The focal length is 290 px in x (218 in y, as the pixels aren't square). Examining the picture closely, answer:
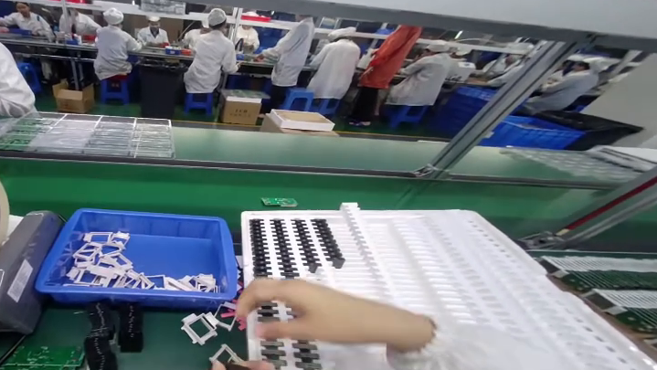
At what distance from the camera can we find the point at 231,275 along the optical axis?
36.6 cm

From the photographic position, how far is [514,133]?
11.555 ft

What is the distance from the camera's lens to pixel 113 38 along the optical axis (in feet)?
7.621

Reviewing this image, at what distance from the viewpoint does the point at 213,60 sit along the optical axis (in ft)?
9.452

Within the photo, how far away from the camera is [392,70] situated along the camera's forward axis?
412.1cm

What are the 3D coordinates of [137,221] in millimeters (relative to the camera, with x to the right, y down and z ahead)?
(-295, 79, 400)

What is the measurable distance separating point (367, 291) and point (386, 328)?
0.600 ft

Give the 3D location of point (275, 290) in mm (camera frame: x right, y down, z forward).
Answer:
(-42, 125, 260)

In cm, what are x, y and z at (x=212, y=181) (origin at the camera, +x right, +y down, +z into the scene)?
(-47.3, -2.6, 121.9)

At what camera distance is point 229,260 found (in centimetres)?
38.2

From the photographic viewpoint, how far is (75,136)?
2.154ft

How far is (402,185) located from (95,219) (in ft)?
3.211

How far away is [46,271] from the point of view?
0.240m

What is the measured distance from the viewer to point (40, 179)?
2.948 feet
